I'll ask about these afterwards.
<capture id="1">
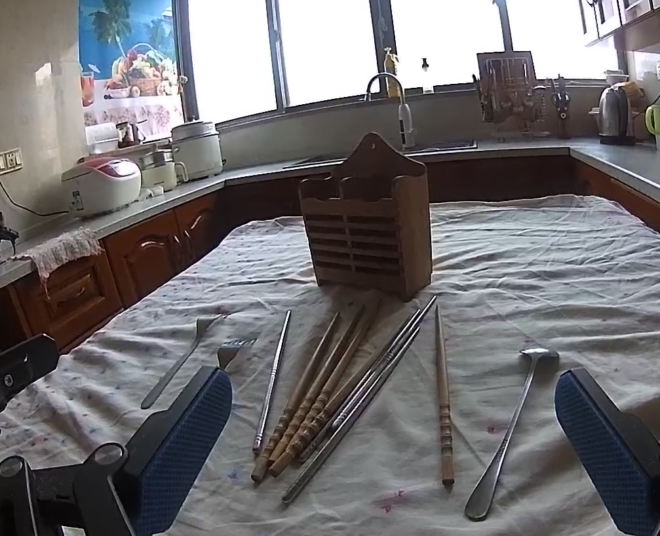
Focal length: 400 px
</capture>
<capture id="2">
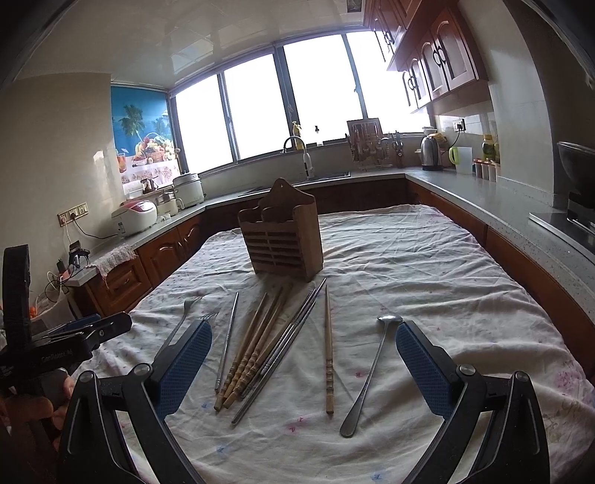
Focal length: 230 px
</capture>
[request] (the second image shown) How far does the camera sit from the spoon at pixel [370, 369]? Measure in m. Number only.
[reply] 0.219
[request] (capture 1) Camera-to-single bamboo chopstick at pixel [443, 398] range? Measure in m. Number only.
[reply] 0.278
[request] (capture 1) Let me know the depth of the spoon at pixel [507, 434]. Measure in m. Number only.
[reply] 0.229
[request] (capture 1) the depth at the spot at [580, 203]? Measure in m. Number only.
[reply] 0.643
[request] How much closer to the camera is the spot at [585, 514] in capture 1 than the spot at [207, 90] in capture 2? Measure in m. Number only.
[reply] 1.716
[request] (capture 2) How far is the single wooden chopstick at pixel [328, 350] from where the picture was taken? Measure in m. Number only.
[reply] 0.257
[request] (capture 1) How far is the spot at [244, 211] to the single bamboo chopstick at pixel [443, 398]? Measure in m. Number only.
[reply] 1.589
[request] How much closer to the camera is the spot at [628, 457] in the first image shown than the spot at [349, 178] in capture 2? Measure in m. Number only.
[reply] 1.279
